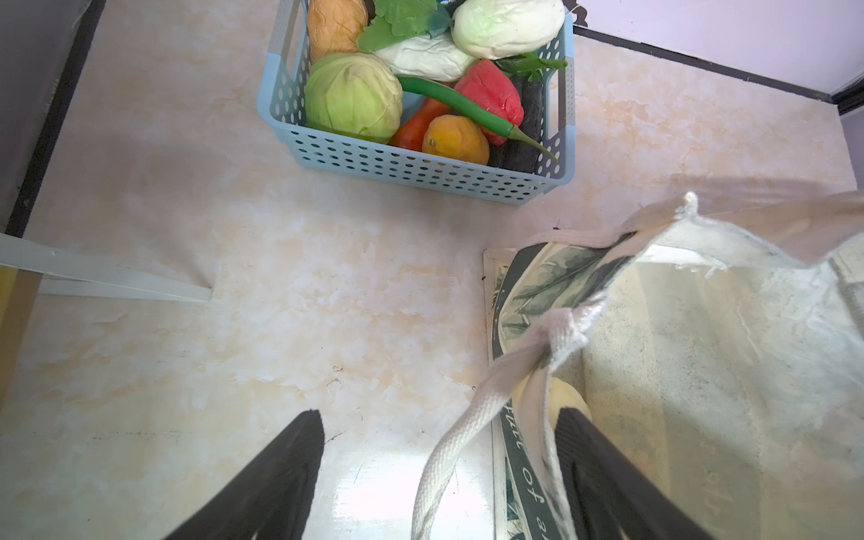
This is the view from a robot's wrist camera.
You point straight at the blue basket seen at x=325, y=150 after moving 4.0 in left and 1.7 in up.
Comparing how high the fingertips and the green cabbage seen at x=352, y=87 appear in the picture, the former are lower.
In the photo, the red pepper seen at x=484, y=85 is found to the right of the gripper.
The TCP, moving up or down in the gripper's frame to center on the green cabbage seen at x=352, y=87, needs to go 3.7 in up.
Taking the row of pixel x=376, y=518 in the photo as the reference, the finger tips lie above it.
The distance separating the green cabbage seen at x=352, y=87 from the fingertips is 10.5 in.
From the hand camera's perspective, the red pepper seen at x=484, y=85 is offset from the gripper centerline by 3.8 in up.
